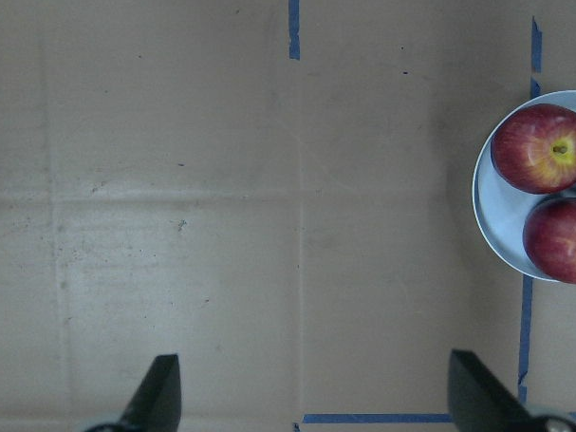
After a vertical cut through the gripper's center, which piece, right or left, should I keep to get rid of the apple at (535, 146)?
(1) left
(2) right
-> 1
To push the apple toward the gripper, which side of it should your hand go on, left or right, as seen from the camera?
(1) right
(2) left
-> 1
